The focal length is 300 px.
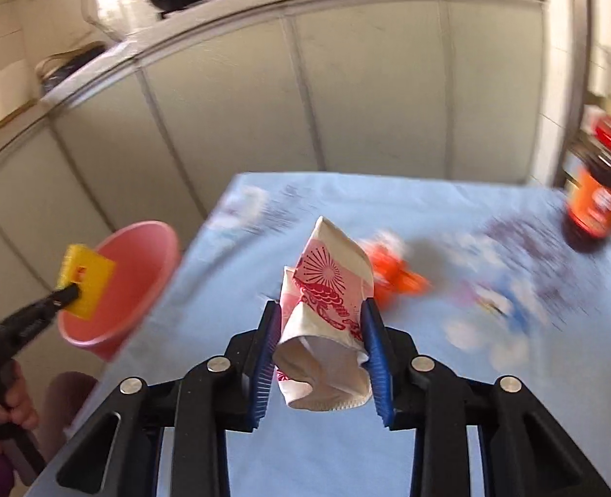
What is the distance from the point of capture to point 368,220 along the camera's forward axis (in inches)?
12.75

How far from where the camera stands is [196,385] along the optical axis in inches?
2.77

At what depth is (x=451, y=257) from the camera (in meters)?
0.267

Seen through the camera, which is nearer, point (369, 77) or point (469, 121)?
point (369, 77)

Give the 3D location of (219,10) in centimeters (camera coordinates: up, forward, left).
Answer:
(53.2, 49.9, 20.6)

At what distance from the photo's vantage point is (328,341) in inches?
4.08

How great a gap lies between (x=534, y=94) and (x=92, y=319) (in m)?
1.261

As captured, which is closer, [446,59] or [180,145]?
[446,59]

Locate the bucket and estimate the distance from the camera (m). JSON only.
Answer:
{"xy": [135, 261], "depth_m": 0.457}

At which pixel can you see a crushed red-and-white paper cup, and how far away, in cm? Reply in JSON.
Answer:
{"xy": [329, 295], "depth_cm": 11.9}

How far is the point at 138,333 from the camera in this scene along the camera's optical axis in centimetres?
27.6

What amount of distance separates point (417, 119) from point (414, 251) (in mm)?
615

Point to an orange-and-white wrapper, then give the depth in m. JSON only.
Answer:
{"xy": [392, 273], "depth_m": 0.229}

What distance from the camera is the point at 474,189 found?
30.2 cm

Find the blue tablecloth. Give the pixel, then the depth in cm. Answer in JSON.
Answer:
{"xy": [335, 473], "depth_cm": 16.4}

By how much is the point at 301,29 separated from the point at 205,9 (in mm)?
237

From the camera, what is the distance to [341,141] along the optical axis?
0.781m

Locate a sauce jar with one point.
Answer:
(601, 193)

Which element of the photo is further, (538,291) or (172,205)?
(172,205)

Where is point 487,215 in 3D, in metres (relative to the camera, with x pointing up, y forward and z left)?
(0.034, 0.281, -0.197)

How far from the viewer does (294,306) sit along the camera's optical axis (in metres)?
0.116

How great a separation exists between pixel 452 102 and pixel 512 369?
2.511 feet
